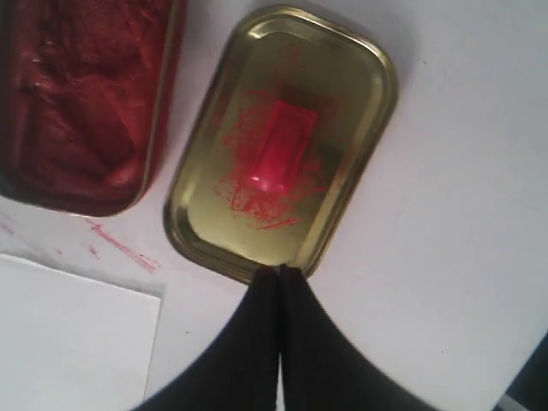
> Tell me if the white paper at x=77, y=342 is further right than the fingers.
no
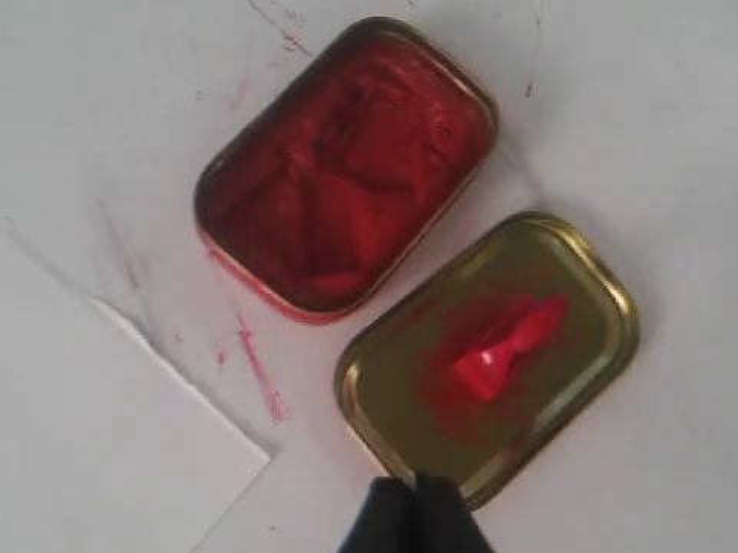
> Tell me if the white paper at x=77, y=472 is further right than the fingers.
no
